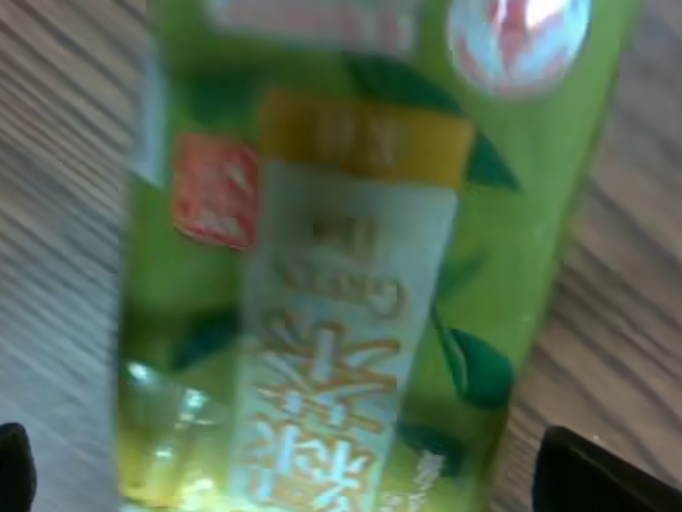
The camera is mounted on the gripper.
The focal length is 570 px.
What's the left-right and up-down distance between where the gripper is pointing and the pale green packet?
[A] right: 0.5 inches; down: 2.4 inches
[B] right: 0.5 inches; up: 2.4 inches
[B]

Tell me the distance from the viewpoint to the pale green packet.
[A] 13.0 inches
[B] 6.0 inches
[C] 2.8 inches
[C]

